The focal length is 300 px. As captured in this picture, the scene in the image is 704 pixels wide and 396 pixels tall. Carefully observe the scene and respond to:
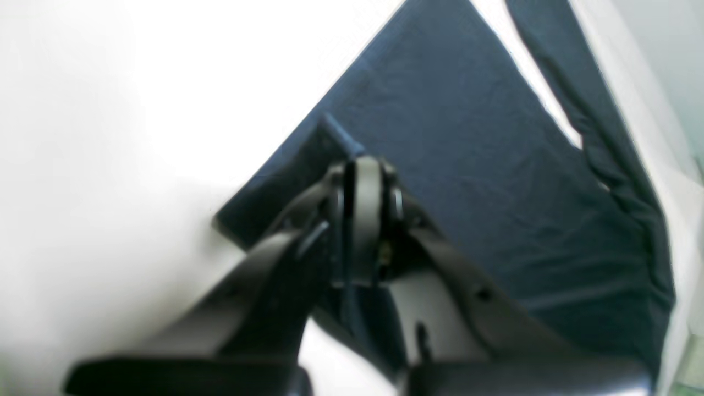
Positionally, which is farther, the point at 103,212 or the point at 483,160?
the point at 483,160

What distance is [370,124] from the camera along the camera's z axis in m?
0.28

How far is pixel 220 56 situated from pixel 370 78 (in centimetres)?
12.8

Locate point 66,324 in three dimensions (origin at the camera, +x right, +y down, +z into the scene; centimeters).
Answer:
(-18.8, 8.0, 19.0)

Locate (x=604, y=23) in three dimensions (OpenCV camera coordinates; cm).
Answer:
(35.9, -25.8, 42.7)

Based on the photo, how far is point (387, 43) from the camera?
0.29 metres

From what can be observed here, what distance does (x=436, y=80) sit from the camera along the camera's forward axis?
0.31m

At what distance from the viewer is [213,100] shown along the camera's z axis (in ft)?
0.74

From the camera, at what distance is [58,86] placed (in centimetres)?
19.1

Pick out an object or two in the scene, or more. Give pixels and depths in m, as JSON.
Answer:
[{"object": "cloth", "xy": [467, 137], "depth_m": 0.320}]

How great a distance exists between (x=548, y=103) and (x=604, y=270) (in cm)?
23.8

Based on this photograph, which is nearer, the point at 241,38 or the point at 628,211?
the point at 241,38

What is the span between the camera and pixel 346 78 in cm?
26.8

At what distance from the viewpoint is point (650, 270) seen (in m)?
0.44

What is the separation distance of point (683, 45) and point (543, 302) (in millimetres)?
462

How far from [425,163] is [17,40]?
313mm

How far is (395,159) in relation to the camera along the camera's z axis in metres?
0.28

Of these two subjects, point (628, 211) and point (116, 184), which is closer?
point (116, 184)
